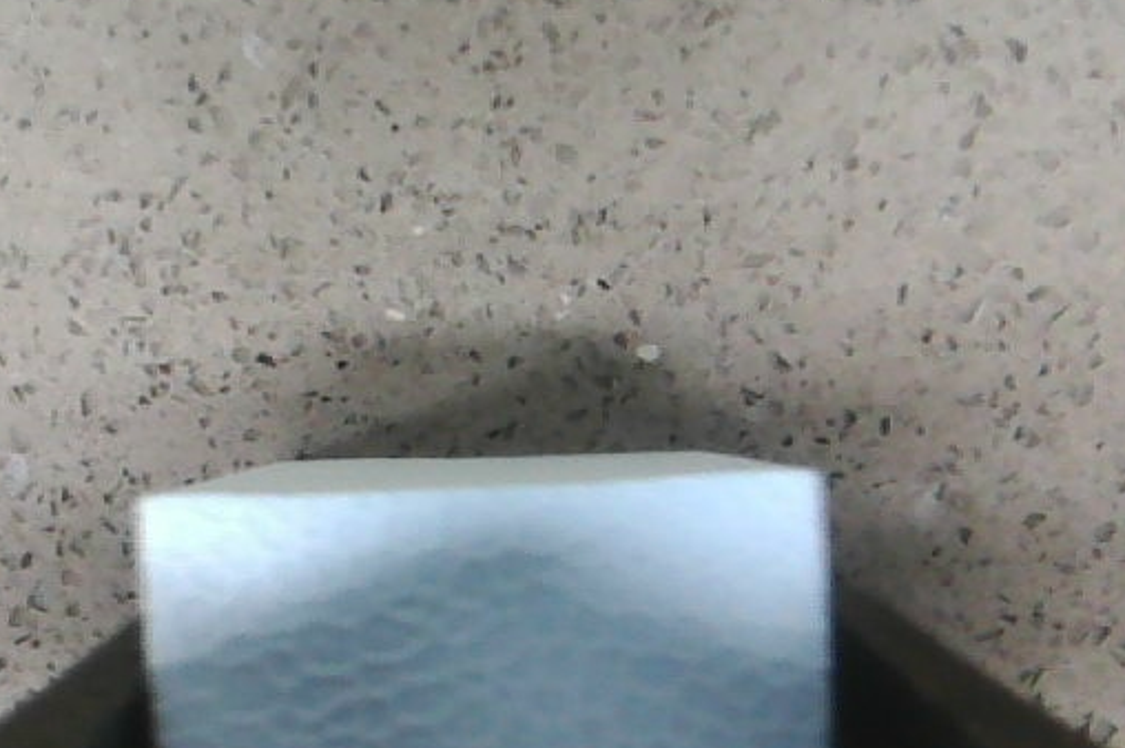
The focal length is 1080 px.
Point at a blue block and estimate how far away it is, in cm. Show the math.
Pixel: (494, 707)
Edge pixels: (161, 737), (827, 721)
Size in the image = sqrt((827 - 161)^2 + (737 - 721)^2) = 666 px
True size ≈ 5.7 cm
Depth = focal length * true size / size in the image = 1080 * 5.7 / 666 = 9.2 cm
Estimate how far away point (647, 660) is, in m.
0.093
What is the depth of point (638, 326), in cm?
15.5
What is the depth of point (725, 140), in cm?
15.5
